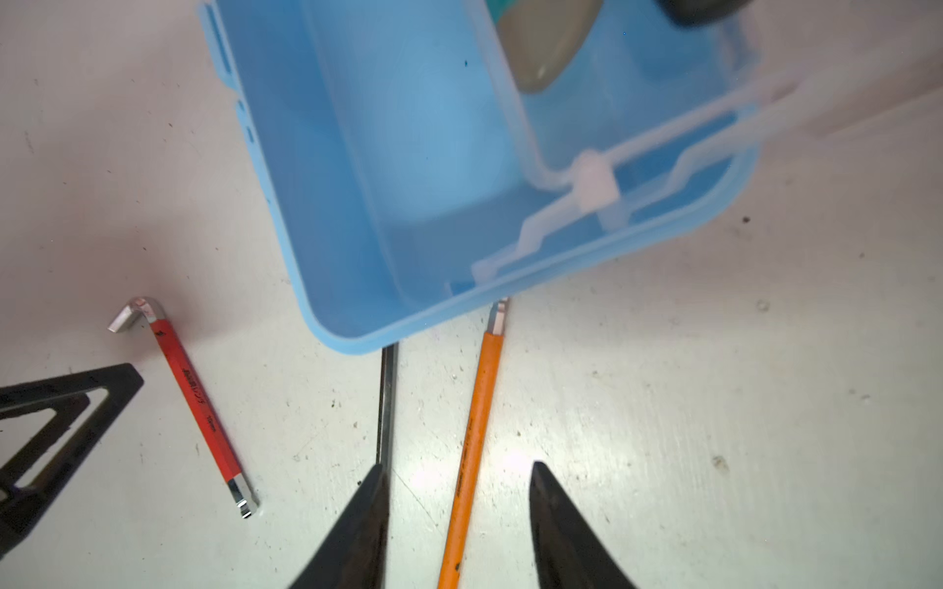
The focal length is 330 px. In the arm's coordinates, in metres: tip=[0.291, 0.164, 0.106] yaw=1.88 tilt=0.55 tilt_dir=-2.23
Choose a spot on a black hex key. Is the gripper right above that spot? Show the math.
Black hex key: pixel (387, 403)
Where the gripper would land: (504, 387)
Offset right in the image ≈ -0.070 m
Offset up in the image ≈ -0.013 m
Image right, in the arm's axes = (cos(yaw), sin(yaw)) = (cos(1.88), sin(1.88)) = (-0.304, 0.953)
Image up, in the arm's axes = (-sin(yaw), cos(yaw)) = (-0.953, -0.304)
Move = offset right · image right + offset up · image up = -0.070 · (-0.304, 0.953) + (-0.013) · (-0.953, -0.304) = (0.034, -0.063) m
New position = tip + move = (0.291, 0.164) + (0.034, -0.063) = (0.325, 0.101) m
Length of the move = √(0.034² + (-0.063)²) = 0.072 m
Lined up (within 0.02 m)? 0.072 ≥ 0.02, so no
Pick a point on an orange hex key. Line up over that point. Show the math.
Orange hex key: pixel (472, 433)
Where the gripper would land: (504, 387)
Offset right in the image ≈ -0.017 m
Offset up in the image ≈ -0.024 m
Image right, in the arm's axes = (cos(yaw), sin(yaw)) = (cos(1.88), sin(1.88)) = (-0.304, 0.953)
Image up, in the arm's axes = (-sin(yaw), cos(yaw)) = (-0.953, -0.304)
Move = offset right · image right + offset up · image up = -0.017 · (-0.304, 0.953) + (-0.024) · (-0.953, -0.304) = (0.028, -0.009) m
New position = tip + move = (0.291, 0.164) + (0.028, -0.009) = (0.319, 0.155) m
Length of the move = √(0.028² + (-0.009)²) = 0.029 m
Lined up already (within 0.02 m)? 0.029 ≥ 0.02, so no
